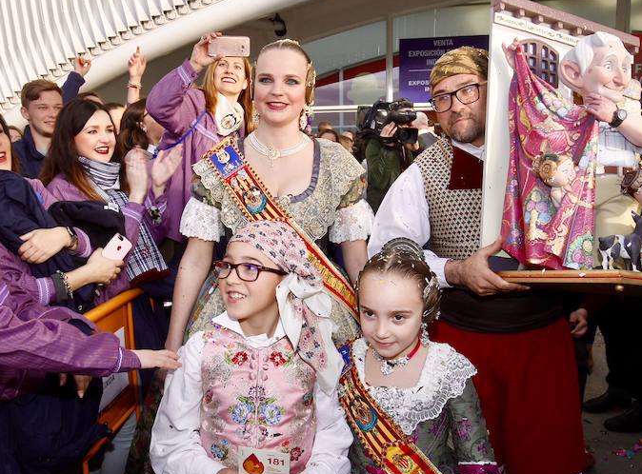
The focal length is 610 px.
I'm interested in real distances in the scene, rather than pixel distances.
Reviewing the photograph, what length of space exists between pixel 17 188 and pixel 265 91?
948 mm

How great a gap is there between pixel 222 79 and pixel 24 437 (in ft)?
5.81

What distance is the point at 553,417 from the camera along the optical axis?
6.33 ft

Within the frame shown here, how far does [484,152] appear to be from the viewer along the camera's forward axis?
1873mm

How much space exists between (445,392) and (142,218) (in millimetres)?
1562

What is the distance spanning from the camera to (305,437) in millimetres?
1625

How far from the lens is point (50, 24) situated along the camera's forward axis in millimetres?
6869

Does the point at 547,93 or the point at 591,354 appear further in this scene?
the point at 591,354

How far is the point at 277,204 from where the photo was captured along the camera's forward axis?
6.34ft

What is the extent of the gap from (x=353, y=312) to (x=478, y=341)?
1.33 feet

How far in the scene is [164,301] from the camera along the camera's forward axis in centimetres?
275

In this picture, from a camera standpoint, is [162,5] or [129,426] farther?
[162,5]

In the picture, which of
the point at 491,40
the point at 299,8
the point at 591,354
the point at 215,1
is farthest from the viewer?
the point at 299,8

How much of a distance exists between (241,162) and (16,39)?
6353mm

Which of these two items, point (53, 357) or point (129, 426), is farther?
point (129, 426)

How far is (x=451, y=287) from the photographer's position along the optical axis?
6.63ft

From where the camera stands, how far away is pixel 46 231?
2.08 metres

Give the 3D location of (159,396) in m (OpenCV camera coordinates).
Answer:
(-0.55, 0.54, 2.06)

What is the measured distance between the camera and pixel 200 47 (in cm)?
255

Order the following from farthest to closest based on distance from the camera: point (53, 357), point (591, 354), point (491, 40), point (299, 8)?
point (299, 8), point (591, 354), point (491, 40), point (53, 357)

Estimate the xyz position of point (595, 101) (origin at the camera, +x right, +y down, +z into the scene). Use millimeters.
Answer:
(738, -365, 1672)

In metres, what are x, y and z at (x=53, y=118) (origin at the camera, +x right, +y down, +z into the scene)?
(-1.56, -0.69, 3.48)

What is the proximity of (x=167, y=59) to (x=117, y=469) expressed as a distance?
290 inches
